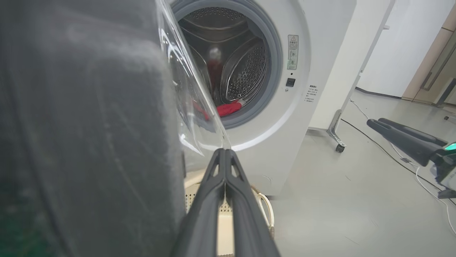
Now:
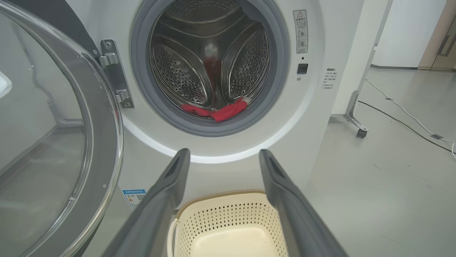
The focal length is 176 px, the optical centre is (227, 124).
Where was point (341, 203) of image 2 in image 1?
[311, 206]
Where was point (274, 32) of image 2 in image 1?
[271, 49]
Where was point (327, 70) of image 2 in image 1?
[310, 86]
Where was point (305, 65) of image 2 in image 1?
[293, 79]
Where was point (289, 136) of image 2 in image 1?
[272, 138]
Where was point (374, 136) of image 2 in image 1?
[351, 153]
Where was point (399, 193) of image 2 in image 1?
[364, 204]
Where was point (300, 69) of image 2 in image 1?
[288, 82]
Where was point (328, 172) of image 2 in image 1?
[305, 178]
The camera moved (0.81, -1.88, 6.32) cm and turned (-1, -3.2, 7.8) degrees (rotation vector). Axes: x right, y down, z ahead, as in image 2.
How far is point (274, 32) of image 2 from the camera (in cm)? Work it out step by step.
Match in image 1: (271, 49)
Lens distortion: small
With the camera's turn undone = (271, 49) rotated by (1, 3.2, -7.8) degrees = (271, 38)
Parallax in y = 38 - 32 = 6 px, too small to triangulate
Depth by eye ≈ 32.6 cm
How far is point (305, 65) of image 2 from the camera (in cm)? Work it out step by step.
Match in image 1: (293, 79)
Lens distortion: small
With the camera's turn undone = (293, 79) rotated by (1, 3.2, -7.8) degrees = (298, 65)
Parallax in x = 298 - 305 = -7 px, too small to triangulate
Depth by eye ≈ 36.6 cm
